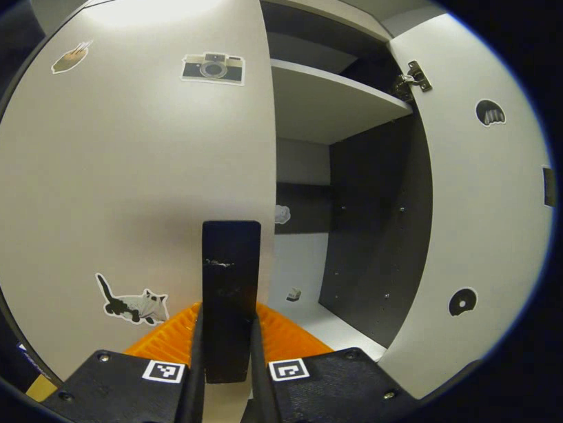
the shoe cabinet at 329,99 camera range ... 270 millimeters.
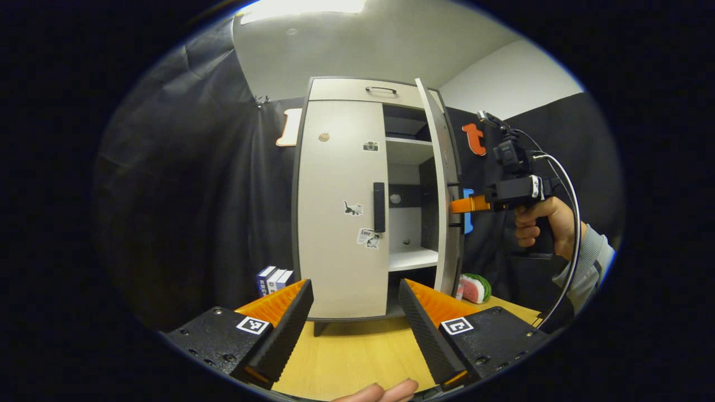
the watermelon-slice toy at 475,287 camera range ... 598 millimeters.
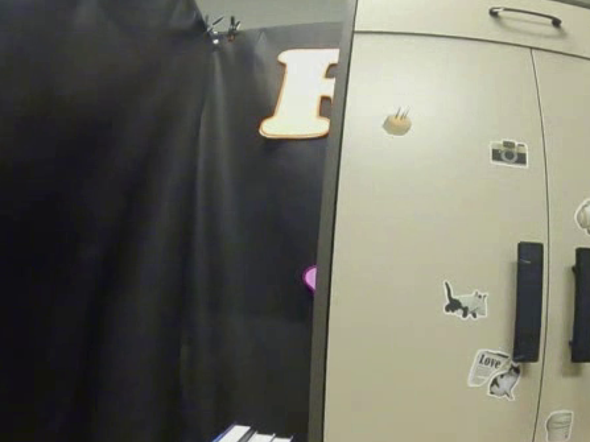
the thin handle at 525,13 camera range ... 504 millimeters.
